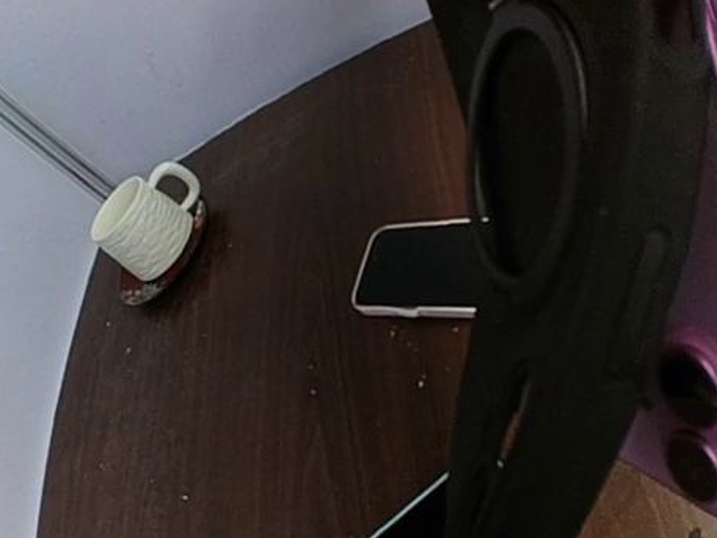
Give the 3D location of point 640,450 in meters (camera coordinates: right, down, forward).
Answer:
(0.059, 0.037, 0.095)

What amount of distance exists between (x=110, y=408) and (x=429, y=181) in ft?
1.36

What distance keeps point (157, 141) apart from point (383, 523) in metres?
0.72

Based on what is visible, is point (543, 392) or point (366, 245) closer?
point (543, 392)

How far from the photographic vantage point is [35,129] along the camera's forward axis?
2.476 ft

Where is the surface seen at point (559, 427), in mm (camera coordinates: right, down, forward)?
(27, 21, 64)

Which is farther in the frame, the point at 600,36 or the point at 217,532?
the point at 217,532

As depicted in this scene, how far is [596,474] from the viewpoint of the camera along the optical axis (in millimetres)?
64

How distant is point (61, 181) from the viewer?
804 mm

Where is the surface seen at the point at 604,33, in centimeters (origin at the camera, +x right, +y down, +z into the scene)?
(3.2, -3.2, 6.1)

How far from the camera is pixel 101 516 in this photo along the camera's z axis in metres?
0.45

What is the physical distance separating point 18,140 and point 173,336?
0.51 m

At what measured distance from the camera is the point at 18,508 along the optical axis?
1.707ft

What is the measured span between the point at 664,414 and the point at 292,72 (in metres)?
0.74

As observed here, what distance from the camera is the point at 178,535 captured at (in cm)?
38.5

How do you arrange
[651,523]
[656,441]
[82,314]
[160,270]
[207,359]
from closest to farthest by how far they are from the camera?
[656,441] → [651,523] → [207,359] → [160,270] → [82,314]

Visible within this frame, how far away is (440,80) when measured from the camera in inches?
20.59

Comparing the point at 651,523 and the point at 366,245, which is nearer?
the point at 651,523

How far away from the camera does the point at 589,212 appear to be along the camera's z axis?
0.204 ft

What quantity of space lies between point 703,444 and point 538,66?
71mm

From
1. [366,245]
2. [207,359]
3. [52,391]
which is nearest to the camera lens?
[366,245]

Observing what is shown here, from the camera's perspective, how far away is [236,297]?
50.6cm

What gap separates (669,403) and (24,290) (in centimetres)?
79.5
